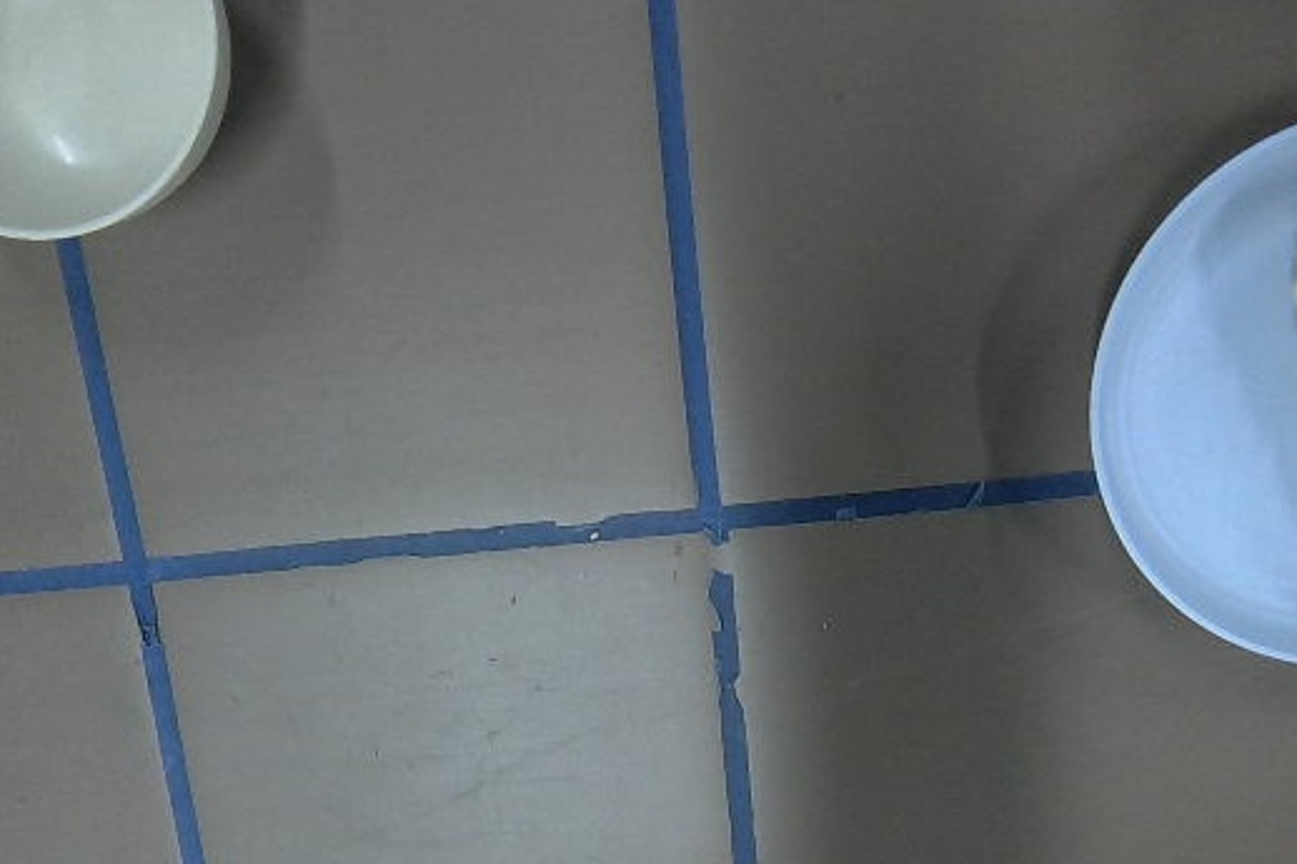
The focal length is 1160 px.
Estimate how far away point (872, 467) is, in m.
0.455
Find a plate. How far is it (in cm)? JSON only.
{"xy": [1218, 447], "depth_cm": 44.5}
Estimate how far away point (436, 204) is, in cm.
44.2
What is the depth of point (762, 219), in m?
0.437
